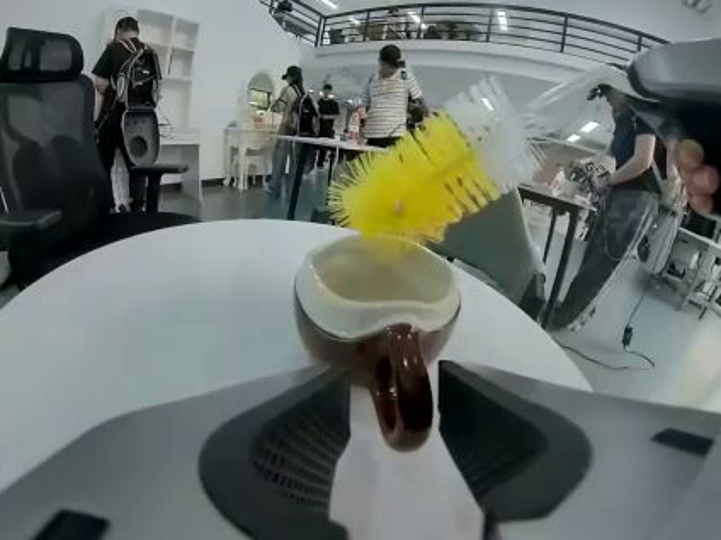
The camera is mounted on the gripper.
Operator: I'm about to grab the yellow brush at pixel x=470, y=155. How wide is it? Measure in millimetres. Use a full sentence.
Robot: The real width of the yellow brush at pixel x=470, y=155 is roughly 56 millimetres.
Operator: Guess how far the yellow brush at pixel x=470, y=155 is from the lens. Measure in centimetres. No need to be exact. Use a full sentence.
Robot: The distance from the camera to the yellow brush at pixel x=470, y=155 is 13 centimetres.
